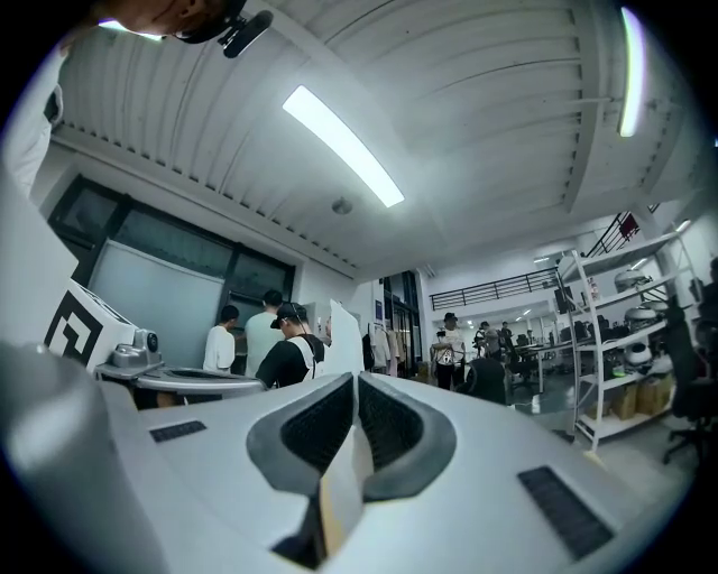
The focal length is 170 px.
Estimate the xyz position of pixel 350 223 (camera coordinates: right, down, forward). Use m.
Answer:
(-0.091, -0.901, 2.174)

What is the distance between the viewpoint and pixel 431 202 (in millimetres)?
1562

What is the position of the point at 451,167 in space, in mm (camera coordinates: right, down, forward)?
(916, -1203, 1314)

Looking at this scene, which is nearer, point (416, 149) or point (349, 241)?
point (416, 149)

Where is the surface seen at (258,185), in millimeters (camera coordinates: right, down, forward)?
(-1076, -1151, 1523)

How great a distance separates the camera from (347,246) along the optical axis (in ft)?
8.77

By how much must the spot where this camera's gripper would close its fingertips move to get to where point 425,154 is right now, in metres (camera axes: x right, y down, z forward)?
(0.626, -1.295, 1.126)

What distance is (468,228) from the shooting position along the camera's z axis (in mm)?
2077

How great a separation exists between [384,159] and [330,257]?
1.87 m

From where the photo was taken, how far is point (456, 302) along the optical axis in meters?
5.19

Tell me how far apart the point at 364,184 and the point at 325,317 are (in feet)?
5.20

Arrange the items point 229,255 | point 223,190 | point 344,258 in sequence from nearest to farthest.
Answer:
point 223,190 → point 229,255 → point 344,258

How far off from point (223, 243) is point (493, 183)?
335.2 cm

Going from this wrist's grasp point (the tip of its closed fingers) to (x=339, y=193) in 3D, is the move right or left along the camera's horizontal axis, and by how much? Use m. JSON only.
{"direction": "left", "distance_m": 0.191}

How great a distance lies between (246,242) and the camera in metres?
2.01

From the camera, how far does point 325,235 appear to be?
241.9 cm

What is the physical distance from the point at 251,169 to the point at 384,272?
2.42m

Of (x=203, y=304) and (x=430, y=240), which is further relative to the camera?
(x=430, y=240)

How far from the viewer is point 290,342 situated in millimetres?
838

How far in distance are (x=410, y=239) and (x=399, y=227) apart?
0.34 metres

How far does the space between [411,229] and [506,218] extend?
1.37 metres

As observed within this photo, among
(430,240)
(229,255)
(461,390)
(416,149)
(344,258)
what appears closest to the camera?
(461,390)

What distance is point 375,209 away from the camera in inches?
75.78

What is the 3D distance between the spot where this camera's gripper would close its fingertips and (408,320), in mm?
5861

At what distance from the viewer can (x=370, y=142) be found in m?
1.05

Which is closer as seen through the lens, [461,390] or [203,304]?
[461,390]

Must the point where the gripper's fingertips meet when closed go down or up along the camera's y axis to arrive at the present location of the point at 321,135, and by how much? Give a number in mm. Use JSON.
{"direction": "up", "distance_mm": 1053}
